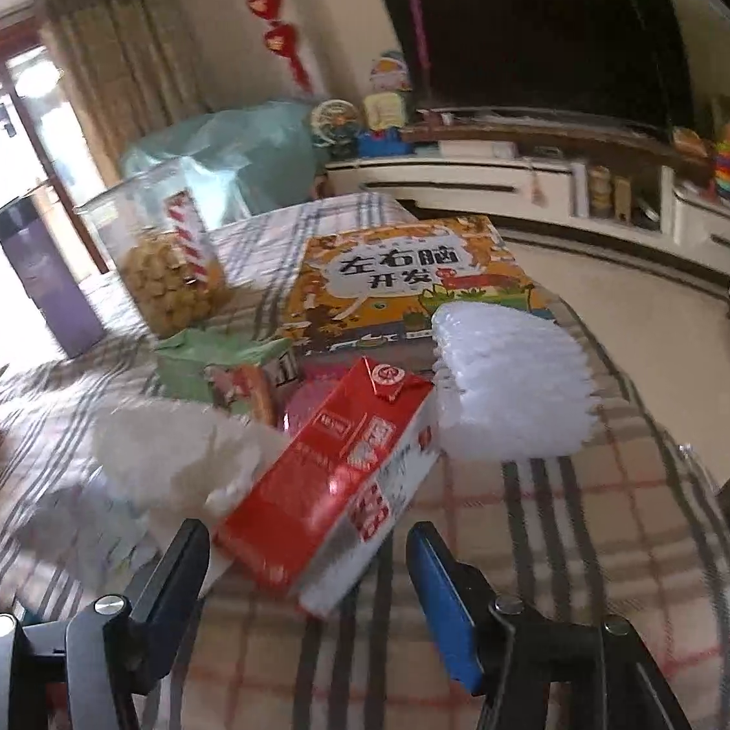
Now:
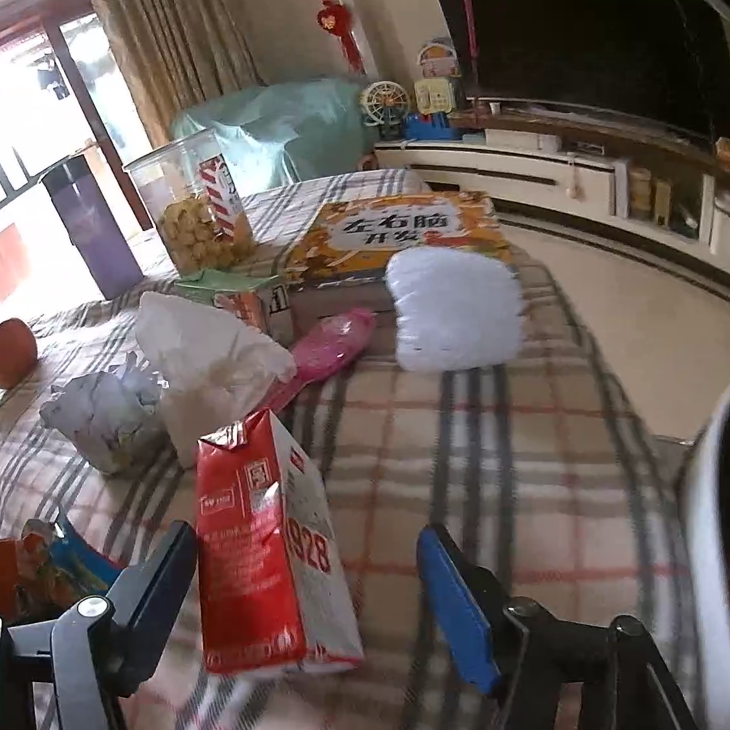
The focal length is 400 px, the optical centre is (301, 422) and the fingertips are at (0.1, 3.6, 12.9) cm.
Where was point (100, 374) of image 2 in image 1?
[78, 482]
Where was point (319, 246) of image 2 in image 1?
[316, 293]
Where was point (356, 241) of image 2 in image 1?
[359, 284]
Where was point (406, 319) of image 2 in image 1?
[471, 397]
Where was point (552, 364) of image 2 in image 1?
[611, 430]
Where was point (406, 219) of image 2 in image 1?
[410, 255]
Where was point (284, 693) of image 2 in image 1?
out of view
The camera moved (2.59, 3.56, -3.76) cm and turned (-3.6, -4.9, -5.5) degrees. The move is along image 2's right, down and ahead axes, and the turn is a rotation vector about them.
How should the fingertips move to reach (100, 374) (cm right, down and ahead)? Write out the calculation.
Same point in image 1: (78, 482)
Lens distortion: too large to triangulate
Estimated depth: about 18.3 cm
Right of the camera: about -10.2 cm
Down from the camera: about -2.5 cm
From the fingertips = (right, down, depth) - fingertips = (-10.2, -2.5, 18.3) - (0.1, 3.6, 12.9) = (-10.3, -6.1, 5.4) cm
Is that point where the fingertips would close? no
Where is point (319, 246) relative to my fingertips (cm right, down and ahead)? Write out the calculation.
Same point in image 1: (316, 293)
Lens distortion: small
Corrected for the turn = (316, 293) rotated by (3.6, 4.9, 5.5) degrees = (365, 267)
Parallax in x = 365 - 319 = 46 px
Pixels from centre = 365 - 301 = 64 px
Depth = (focal length * move right - pixels from centre * move ahead) / parallax = (400 * 2.59 - 64 * (-3.76)) / 46 = (1036 - (-240.64)) / 46 = 1276.64 / 46 = 27.8 cm
Right of the camera: about 1.3 cm
Down from the camera: about -13.2 cm
From the fingertips = (right, down, depth) - fingertips = (1.3, -13.2, 27.8) - (0.1, 3.6, 12.9) = (1.2, -16.8, 14.9) cm
Is that point where the fingertips would close? no
